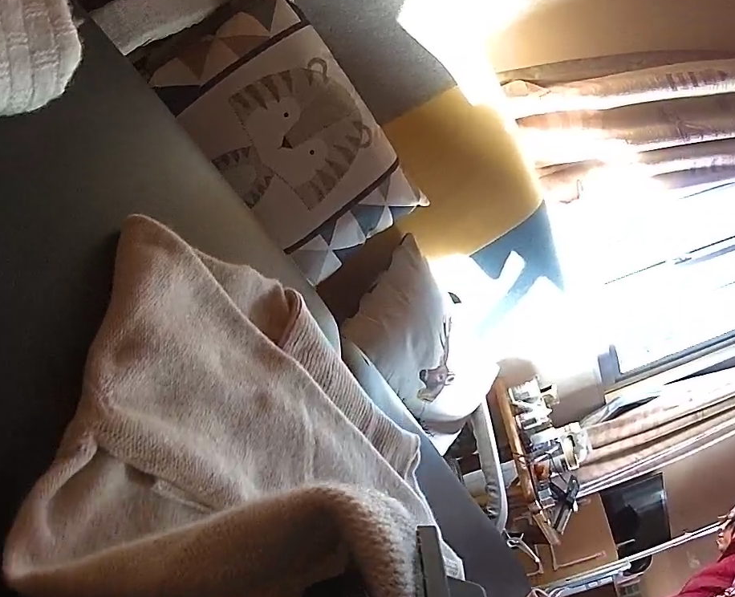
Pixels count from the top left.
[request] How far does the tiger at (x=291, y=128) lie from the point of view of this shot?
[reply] 800 millimeters
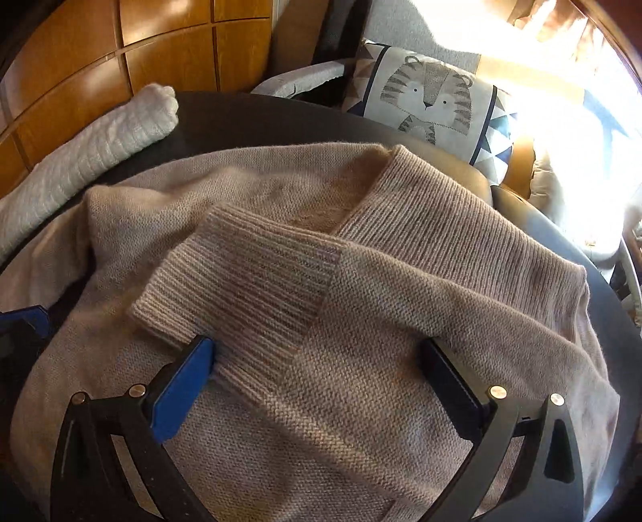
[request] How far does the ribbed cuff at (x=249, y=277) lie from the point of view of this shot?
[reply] 117 millimeters
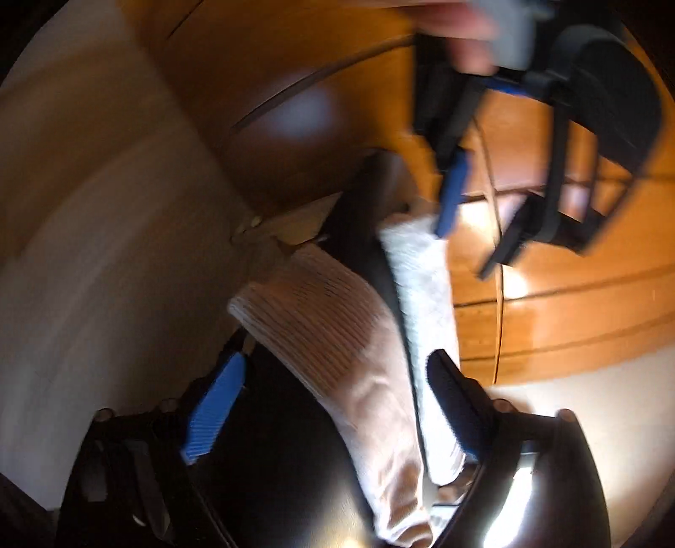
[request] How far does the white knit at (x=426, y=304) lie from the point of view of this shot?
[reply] 214 millimeters
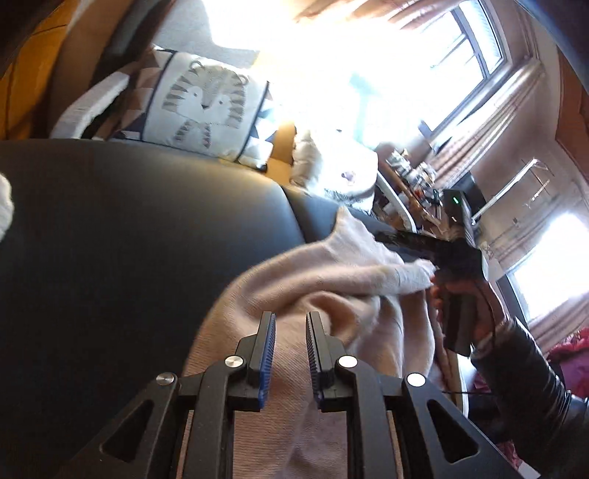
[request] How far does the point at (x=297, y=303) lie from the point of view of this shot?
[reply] 201 millimeters
